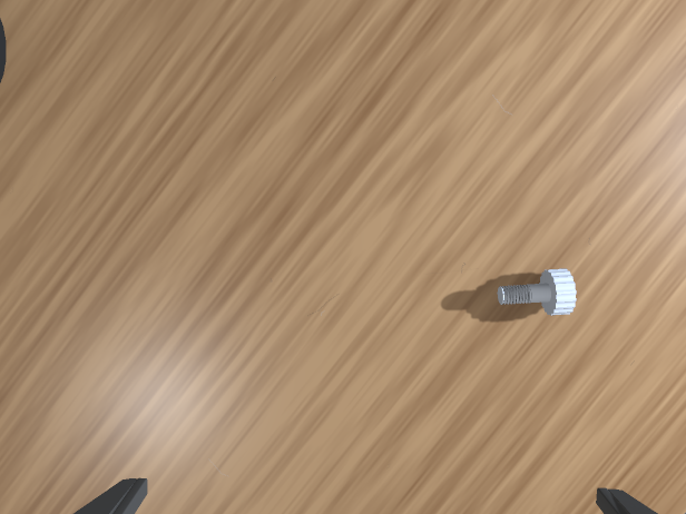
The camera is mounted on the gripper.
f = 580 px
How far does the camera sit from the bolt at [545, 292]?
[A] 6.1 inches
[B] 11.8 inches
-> B
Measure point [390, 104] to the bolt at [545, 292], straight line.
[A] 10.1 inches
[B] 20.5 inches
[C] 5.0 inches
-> C
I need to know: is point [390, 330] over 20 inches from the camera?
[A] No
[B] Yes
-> A
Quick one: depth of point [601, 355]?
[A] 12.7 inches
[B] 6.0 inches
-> A
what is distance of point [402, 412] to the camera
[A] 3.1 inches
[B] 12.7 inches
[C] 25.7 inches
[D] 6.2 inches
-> B
